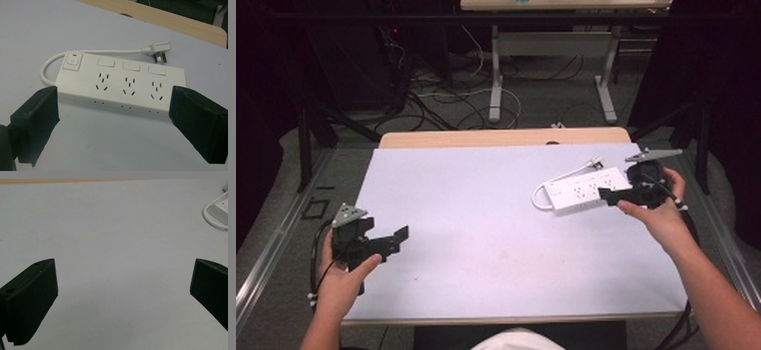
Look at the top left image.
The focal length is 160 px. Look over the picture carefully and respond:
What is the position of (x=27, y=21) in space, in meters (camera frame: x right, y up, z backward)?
(-0.200, 0.148, -0.340)

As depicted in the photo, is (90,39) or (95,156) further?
(90,39)

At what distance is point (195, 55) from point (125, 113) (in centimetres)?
19.6

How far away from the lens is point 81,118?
0.244 m

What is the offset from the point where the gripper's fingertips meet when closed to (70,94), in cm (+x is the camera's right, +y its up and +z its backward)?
(-6.6, -0.8, -12.6)

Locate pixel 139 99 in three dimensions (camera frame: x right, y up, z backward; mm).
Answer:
(40, -22, -245)

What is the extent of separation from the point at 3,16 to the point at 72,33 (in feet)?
0.581

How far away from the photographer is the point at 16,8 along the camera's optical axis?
0.360 metres

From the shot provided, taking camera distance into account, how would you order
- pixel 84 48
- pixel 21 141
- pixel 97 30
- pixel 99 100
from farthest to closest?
pixel 97 30, pixel 84 48, pixel 99 100, pixel 21 141

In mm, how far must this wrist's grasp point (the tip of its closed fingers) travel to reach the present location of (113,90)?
135

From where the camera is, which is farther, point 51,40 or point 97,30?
point 97,30

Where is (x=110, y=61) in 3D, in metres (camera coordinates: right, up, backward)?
(-0.006, 0.042, -0.273)

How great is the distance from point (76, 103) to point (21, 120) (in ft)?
0.645

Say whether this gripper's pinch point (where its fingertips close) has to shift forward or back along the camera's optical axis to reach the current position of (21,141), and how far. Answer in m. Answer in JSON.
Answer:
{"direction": "back", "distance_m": 0.049}

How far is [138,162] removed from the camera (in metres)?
0.223

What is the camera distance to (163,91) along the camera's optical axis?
0.256 meters

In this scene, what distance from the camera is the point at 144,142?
9.36 inches

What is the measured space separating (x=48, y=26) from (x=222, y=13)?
152.5cm

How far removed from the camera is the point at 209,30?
0.411 meters

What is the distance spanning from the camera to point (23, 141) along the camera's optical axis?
0.064 m

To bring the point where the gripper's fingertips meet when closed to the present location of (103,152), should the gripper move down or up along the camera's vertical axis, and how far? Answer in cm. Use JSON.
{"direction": "down", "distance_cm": 9.1}

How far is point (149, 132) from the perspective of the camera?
0.805 feet

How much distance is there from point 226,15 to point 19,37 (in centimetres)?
172.0

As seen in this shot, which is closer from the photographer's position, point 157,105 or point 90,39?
point 157,105

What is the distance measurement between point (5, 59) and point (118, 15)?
26.8 cm

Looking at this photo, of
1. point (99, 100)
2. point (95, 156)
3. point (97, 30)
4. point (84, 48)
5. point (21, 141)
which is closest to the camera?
point (21, 141)

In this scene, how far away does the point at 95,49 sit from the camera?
31.7 cm
